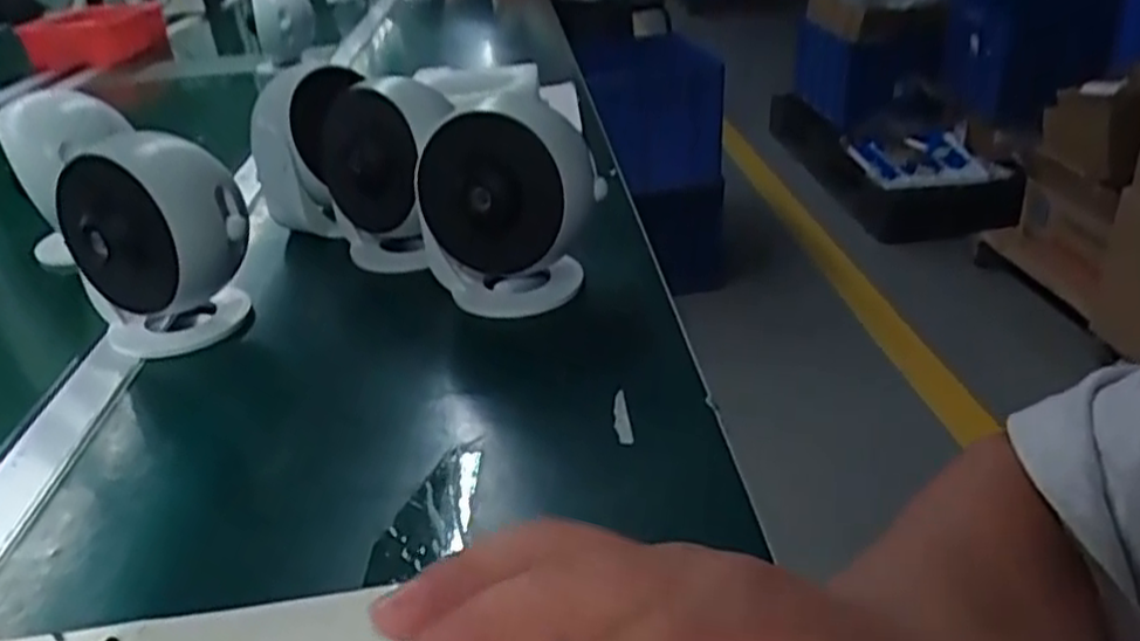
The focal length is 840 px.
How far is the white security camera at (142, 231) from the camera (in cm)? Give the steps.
Edges: (149, 130), (149, 359)
Real size ≈ 15.2 cm
Size in pixels = 359 - 130 = 229 px
Depth = focal length · real size / size in pixels = 840 · 15.2 / 229 = 55.8 cm
